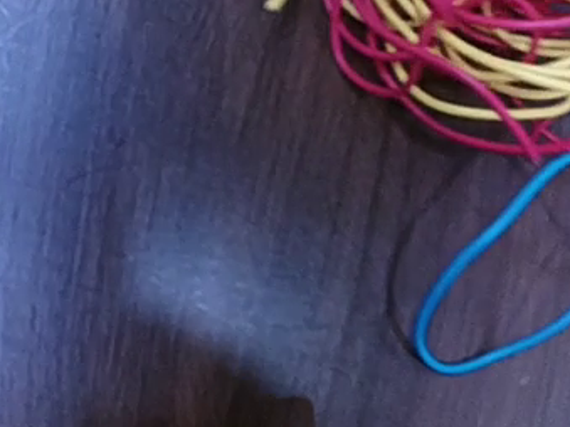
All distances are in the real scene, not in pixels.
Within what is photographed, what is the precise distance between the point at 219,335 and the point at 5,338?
0.040m

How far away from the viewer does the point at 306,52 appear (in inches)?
4.44

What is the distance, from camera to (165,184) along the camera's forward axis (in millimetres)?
104

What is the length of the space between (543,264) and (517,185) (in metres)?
0.021

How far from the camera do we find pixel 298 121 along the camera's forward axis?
0.112m

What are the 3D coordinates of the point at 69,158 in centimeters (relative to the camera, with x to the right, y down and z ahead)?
(-3.9, -1.0, 9.8)

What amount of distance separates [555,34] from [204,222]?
0.251 ft

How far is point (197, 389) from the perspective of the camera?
0.341ft

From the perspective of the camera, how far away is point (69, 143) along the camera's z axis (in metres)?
0.098

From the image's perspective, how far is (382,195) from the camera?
4.59 inches

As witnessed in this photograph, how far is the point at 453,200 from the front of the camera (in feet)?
0.399

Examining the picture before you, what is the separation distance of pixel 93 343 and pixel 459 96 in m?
0.091

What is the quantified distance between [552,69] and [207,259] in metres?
0.073

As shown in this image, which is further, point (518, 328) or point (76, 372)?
point (518, 328)

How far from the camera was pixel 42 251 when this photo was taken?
0.317 ft

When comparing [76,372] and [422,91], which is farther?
[422,91]

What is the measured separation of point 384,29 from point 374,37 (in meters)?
0.011

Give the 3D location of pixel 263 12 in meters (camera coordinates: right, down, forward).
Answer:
(-0.004, -0.040, 0.110)

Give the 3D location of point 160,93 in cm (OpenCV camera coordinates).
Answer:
(-2.3, -2.3, 10.4)

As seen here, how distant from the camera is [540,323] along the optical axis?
5.06 inches

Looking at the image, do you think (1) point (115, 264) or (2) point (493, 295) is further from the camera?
(2) point (493, 295)
